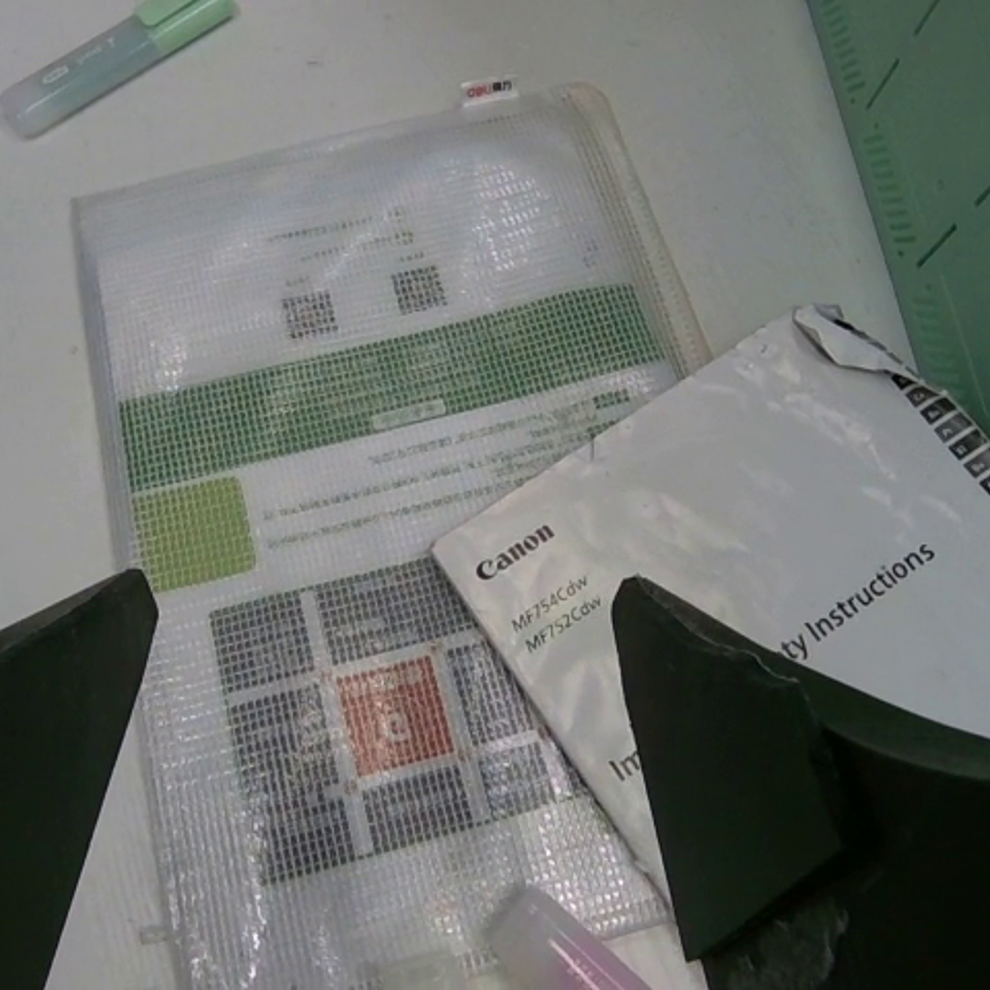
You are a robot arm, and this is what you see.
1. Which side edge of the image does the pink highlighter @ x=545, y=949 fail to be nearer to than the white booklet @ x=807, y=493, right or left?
right
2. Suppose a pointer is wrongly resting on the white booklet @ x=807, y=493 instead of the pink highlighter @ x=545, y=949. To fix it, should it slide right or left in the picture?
left
